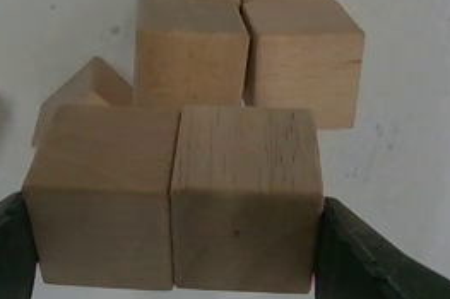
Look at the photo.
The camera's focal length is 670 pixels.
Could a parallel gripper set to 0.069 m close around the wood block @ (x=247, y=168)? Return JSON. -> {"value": true}
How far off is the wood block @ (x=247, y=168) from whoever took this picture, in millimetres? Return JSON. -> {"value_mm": 134}
